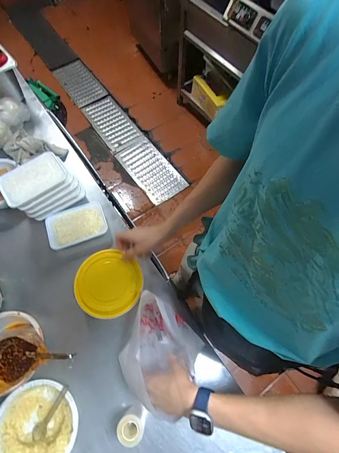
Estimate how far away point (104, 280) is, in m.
0.620
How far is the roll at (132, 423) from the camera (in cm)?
52.6
